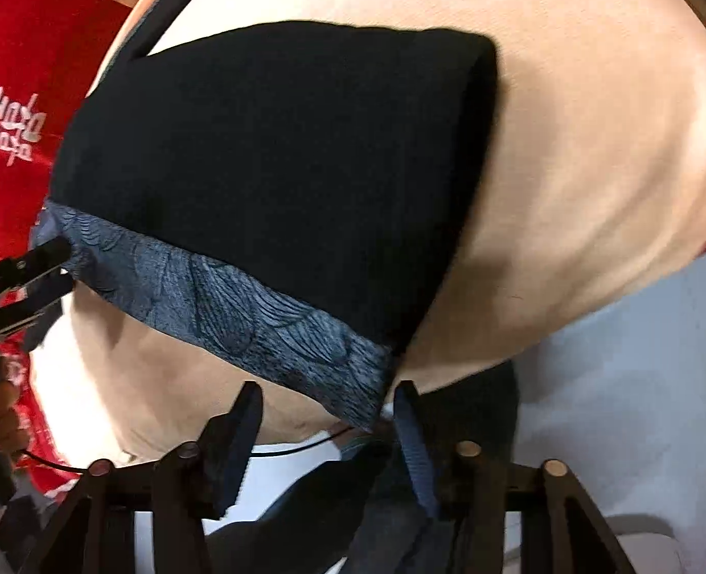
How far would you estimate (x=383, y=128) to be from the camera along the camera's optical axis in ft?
0.349

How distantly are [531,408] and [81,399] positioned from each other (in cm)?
82.6

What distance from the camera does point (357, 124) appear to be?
109 mm

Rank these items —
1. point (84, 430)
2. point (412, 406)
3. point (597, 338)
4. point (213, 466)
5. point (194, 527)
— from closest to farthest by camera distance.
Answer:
point (194, 527), point (213, 466), point (412, 406), point (84, 430), point (597, 338)

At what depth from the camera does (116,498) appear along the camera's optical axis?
5.2 cm

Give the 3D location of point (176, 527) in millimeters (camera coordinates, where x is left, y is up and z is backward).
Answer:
(35, -49, -43)

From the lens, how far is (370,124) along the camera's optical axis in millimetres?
108

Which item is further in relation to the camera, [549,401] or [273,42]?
[549,401]

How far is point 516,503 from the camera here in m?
0.062

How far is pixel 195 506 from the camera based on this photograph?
0.178ft

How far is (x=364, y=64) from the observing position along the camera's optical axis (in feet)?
0.353

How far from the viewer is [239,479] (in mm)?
75

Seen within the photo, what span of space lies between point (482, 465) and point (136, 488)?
90 mm

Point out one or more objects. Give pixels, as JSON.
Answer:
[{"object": "band", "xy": [243, 314]}, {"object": "pants", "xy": [274, 163]}, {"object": "peach sheet", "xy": [591, 163]}]

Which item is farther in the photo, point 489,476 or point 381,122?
point 381,122

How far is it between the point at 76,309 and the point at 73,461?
22.45 inches

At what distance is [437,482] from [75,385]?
1.728ft

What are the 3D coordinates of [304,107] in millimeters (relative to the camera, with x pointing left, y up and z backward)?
(18, 75, -116)
